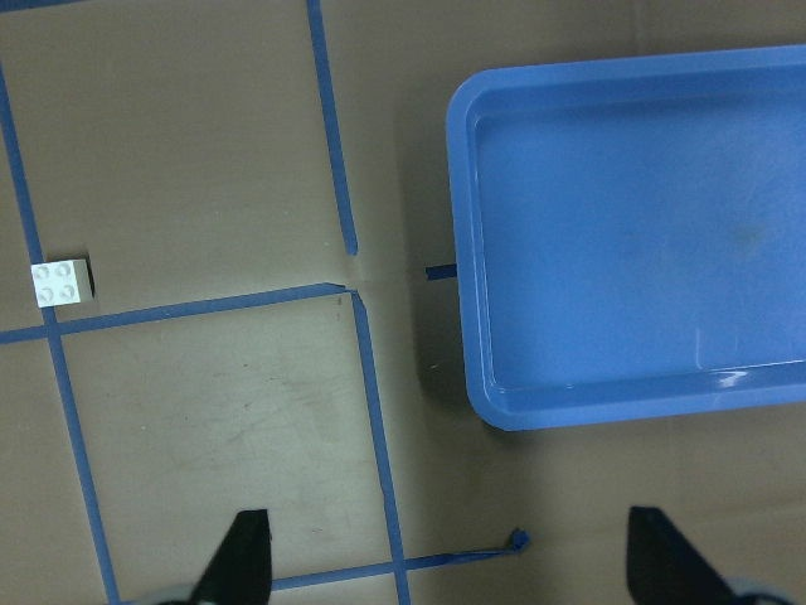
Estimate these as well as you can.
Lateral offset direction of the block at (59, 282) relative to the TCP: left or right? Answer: From what I can see, left.
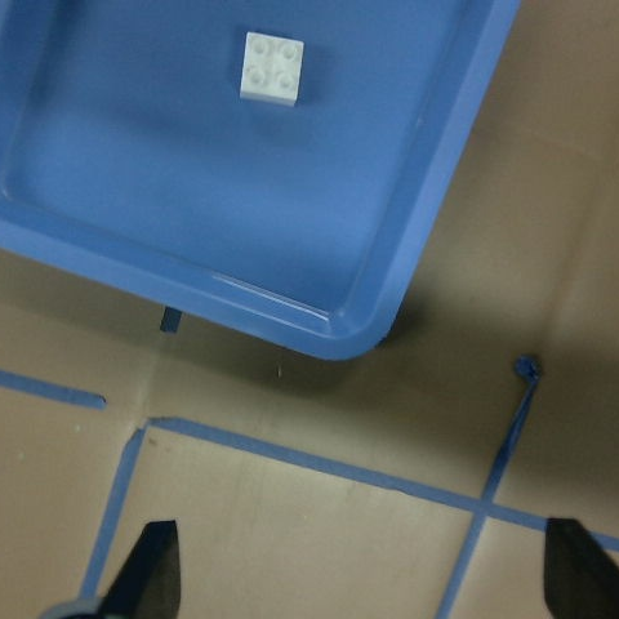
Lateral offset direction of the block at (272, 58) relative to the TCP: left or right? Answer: From what I can see, left.
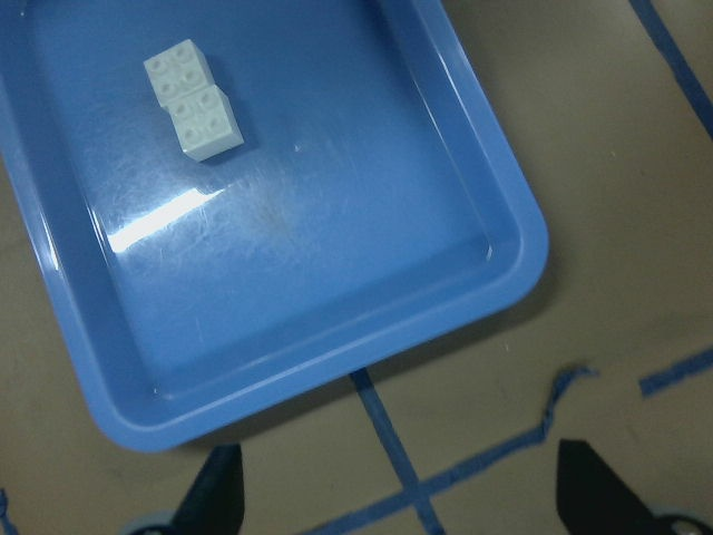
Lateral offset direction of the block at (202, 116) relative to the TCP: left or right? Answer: From what I can see, left.
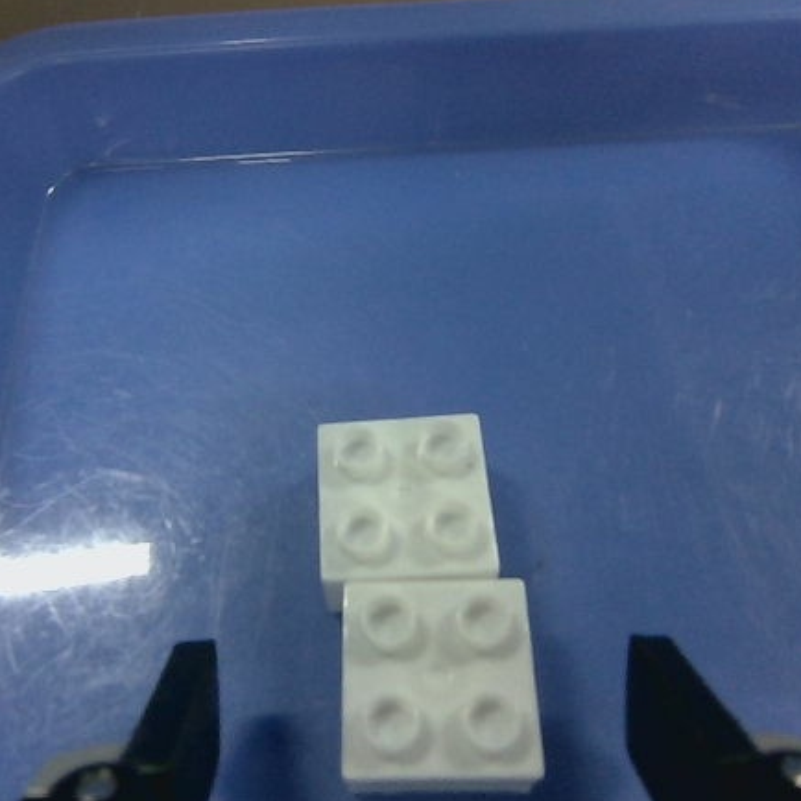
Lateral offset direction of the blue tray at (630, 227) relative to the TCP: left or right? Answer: From what I can see, right.
